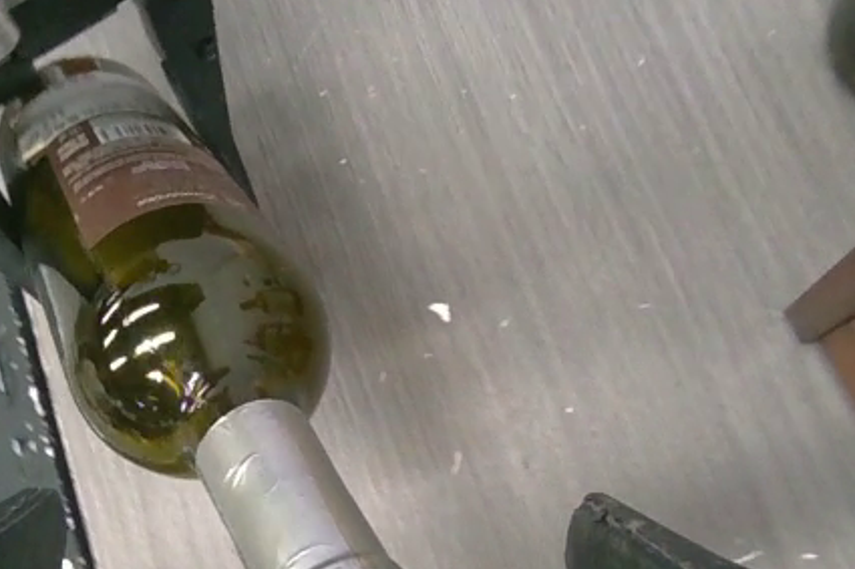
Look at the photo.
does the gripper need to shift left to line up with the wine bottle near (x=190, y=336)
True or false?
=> True.
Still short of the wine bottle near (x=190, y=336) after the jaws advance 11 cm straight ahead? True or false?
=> False.
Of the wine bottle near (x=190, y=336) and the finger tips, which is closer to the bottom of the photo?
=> The finger tips.
